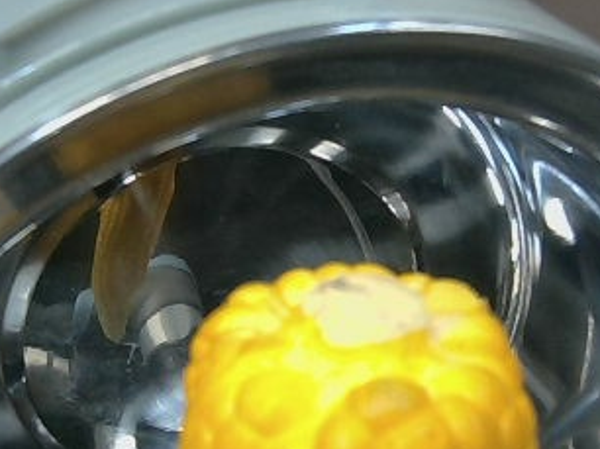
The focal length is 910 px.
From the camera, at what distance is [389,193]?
0.904 ft

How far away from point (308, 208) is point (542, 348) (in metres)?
0.08

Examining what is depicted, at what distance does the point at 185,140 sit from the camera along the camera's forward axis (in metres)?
0.16

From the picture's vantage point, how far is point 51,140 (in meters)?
0.15

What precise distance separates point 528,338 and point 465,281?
25mm

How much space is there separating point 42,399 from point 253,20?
166mm

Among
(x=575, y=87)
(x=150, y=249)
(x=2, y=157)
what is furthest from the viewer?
(x=150, y=249)

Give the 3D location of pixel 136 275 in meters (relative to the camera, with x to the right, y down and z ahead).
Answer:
(-0.049, 0.015, 0.268)

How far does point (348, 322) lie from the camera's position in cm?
11.2

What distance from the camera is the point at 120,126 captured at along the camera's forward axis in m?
0.15

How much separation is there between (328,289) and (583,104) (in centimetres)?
7.7

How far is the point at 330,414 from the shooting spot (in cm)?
10.4

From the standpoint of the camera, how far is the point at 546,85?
0.17 m

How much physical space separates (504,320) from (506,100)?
123 mm

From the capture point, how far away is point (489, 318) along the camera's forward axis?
0.12 metres

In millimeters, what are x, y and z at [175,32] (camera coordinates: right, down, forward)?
(-22, -33, 157)

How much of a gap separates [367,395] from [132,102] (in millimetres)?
68

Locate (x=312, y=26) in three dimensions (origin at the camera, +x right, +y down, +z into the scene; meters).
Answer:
(0.002, -0.033, 0.150)

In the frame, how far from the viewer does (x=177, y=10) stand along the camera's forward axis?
0.524ft

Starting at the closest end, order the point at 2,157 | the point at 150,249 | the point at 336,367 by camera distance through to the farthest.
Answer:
1. the point at 336,367
2. the point at 2,157
3. the point at 150,249

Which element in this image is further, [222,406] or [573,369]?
[573,369]

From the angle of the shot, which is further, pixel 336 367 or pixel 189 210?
pixel 189 210

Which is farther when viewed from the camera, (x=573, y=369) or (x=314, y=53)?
(x=573, y=369)
